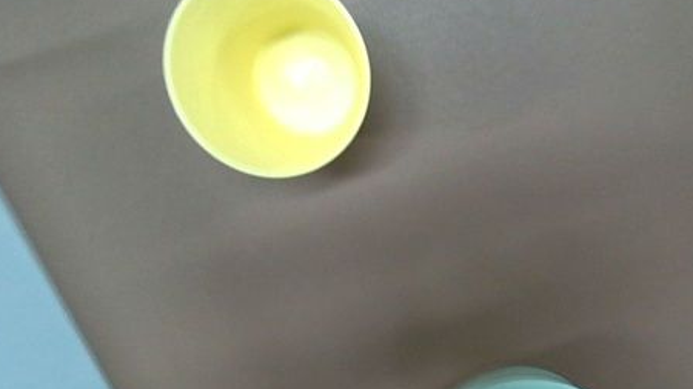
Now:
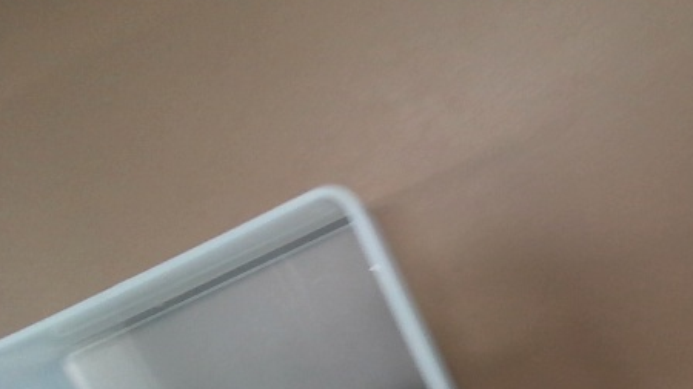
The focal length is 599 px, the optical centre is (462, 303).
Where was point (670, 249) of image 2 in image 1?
[315, 199]
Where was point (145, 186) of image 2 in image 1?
out of view
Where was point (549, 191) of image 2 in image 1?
[166, 112]
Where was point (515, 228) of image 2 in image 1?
[127, 152]
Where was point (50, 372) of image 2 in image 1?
out of view
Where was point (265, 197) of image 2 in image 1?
out of view
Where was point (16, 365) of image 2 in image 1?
out of view
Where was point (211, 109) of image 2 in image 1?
out of view
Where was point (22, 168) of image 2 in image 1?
out of view
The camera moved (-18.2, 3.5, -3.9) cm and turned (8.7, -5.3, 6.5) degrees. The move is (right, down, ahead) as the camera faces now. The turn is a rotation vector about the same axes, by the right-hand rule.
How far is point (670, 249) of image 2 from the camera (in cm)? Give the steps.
Match in image 1: (315, 199)
Lens distortion: small
With the camera's turn undone = (315, 199) rotated by (-8.7, 5.3, -6.5) degrees = (369, 306)
Parallax in x = 369 − 670 = -301 px
Pixels from centre = 369 − 462 = -93 px
Depth = (focal length × move right − pixels from centre × move ahead) ÷ parallax = (599 × (-18.2) − (-93) × (-3.9)) ÷ (-301) = (-10901.8 − 362.7) ÷ (-301) = -11264.5 ÷ (-301) = 37.4 cm
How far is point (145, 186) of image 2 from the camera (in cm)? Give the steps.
Match in image 1: out of view, so can't triangulate
Depth ≈ 36.2 cm
